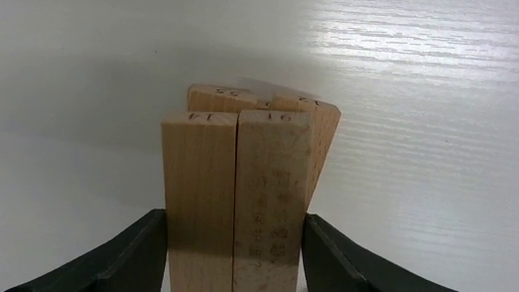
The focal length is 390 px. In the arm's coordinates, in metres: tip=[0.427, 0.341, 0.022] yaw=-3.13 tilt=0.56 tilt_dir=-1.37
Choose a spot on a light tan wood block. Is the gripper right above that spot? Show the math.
Light tan wood block: pixel (198, 140)
Where the gripper would land: (231, 222)
Gap right in the picture ≈ -0.009 m
Gap up in the picture ≈ 0.034 m
Picture right, in the arm's axes = (cos(yaw), sin(yaw)) = (cos(-3.13), sin(-3.13)) = (-1.000, -0.012)
Picture up, in the arm's axes = (-sin(yaw), cos(yaw)) = (0.012, -1.000)
Move = gap right × picture right + gap up × picture up = -0.009 × (-1.000, -0.012) + 0.034 × (0.012, -1.000) = (0.009, -0.034) m
Goal = tip + move = (0.427, 0.341) + (0.009, -0.034) = (0.436, 0.307) m
Length of the move = √(0.009² + (-0.034)²) = 0.035 m
Lined up (within 0.02 m)? 0.035 ≥ 0.02, so no
